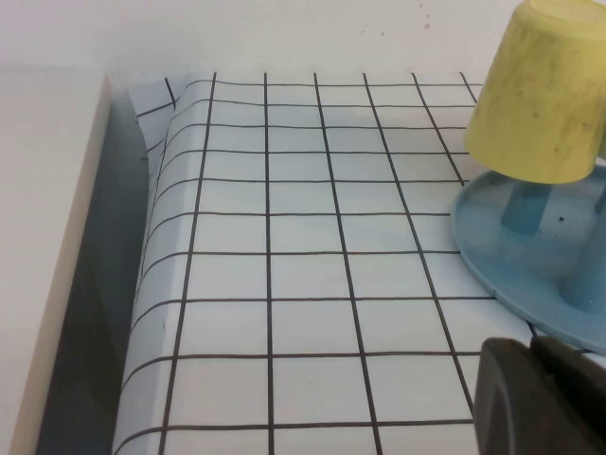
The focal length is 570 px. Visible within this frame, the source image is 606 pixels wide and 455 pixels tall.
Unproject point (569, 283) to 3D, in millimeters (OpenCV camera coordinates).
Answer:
(162, 29, 346)

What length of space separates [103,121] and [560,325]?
41.5cm

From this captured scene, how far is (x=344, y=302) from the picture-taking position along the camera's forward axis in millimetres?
337

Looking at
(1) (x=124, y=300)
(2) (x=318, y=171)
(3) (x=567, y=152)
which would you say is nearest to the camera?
(3) (x=567, y=152)

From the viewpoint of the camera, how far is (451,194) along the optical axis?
423 millimetres

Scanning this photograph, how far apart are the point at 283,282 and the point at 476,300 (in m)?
0.115

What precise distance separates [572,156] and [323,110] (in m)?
0.239

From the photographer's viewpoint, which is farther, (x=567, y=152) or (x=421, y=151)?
(x=421, y=151)

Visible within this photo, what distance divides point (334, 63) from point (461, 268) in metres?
0.291

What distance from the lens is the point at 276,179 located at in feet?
1.422

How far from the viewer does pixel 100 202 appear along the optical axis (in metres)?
0.627

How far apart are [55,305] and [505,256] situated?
0.282 metres

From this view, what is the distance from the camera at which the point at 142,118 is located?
57.6cm

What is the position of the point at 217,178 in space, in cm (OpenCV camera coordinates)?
(-6.2, -4.3, 43.3)

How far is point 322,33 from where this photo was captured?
549 mm

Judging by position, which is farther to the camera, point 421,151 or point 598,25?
point 421,151

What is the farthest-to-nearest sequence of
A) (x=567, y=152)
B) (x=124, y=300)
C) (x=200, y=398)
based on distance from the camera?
(x=124, y=300) > (x=567, y=152) > (x=200, y=398)

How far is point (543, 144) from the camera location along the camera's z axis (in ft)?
1.125

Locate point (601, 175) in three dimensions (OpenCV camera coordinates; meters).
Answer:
(0.233, -0.046, 0.444)

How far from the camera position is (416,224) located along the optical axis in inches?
15.57

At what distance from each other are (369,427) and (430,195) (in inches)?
7.81

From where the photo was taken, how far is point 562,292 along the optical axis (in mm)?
344

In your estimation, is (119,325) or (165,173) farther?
(119,325)
